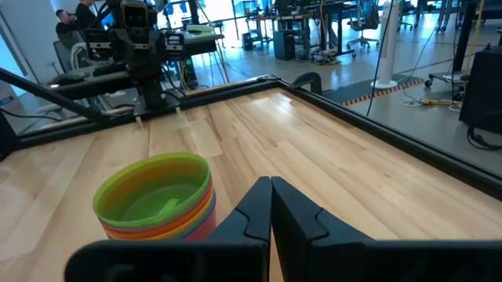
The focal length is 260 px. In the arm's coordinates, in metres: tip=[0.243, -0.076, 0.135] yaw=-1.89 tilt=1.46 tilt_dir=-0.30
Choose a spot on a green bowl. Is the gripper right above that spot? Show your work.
Green bowl: pixel (150, 193)
Going straight down, the gripper lands: below the image
Offset right in the image ≈ -0.148 m
Offset up in the image ≈ 0.161 m
Image right, in the arm's axes = (cos(yaw), sin(yaw)) = (cos(-1.89), sin(-1.89)) = (-0.314, -0.949)
Image up, in the arm's axes = (-sin(yaw), cos(yaw)) = (0.949, -0.314)
Move = offset right × image right + offset up × image up = -0.148 × (-0.314, -0.949) + 0.161 × (0.949, -0.314) = (0.199, 0.090) m
New position = tip + move = (0.243, -0.076) + (0.199, 0.090) = (0.442, 0.014) m
Length of the move = √(0.199² + 0.090²) = 0.218 m
Lined up (within 0.02 m)? 0.218 ≥ 0.02, so no
